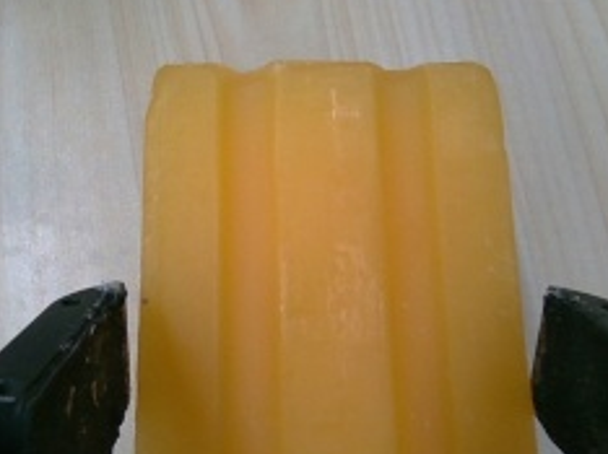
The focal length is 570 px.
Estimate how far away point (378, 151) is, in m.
0.110
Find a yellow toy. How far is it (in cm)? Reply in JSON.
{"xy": [328, 325], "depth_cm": 10.2}
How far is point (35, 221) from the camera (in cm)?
19.4
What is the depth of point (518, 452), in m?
0.089
